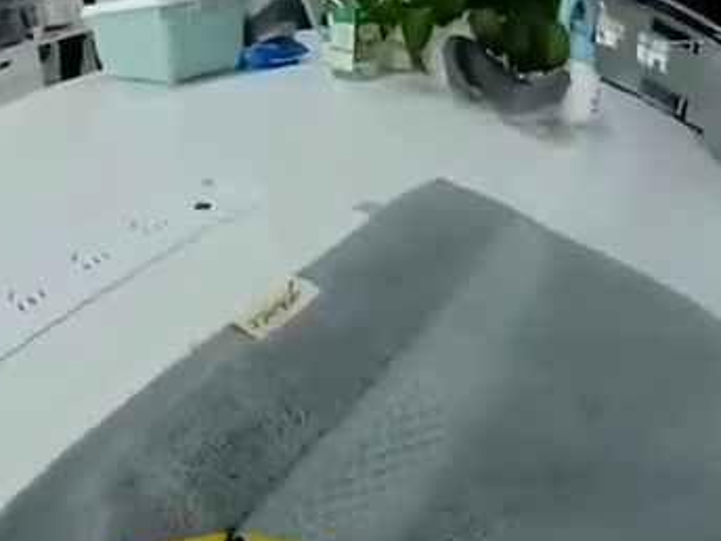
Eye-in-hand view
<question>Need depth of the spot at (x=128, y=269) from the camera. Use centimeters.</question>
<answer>The spot at (x=128, y=269) sits about 20.3cm away.</answer>
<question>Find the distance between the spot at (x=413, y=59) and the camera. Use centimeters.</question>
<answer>54.5cm, roughly.</answer>
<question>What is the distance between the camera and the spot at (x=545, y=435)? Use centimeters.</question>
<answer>It's roughly 15.1cm from the lens.</answer>
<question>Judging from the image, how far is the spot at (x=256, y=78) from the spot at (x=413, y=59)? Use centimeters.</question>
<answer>Close to 21.4cm.</answer>
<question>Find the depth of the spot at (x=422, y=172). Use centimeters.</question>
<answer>Its depth is about 33.4cm.</answer>
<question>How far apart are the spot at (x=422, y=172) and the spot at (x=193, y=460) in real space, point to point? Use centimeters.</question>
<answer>They're about 27.0cm apart.</answer>
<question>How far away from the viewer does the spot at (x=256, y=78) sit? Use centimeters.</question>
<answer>Estimated at 56.4cm.</answer>
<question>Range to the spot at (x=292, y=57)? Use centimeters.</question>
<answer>Depth: 64.5cm.</answer>
